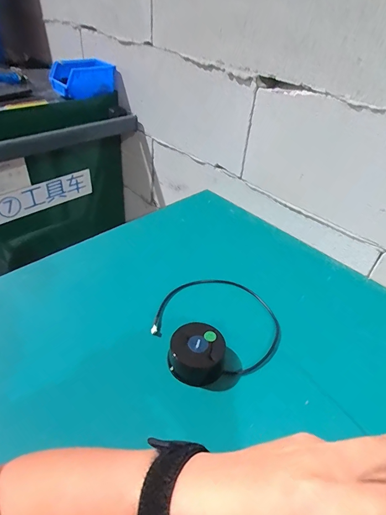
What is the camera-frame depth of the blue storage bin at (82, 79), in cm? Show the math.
Edges: (49, 80), (115, 76)
Physical size parallel to the image plane ≈ 15.5 cm
Size in the image = √((115 − 49)² + (80 − 76)²) = 66 px
Focal length ≈ 340 px
Distance from the camera = focal length × physical size / size in the image = 340 × 15.5 / 66 = 79.8 cm
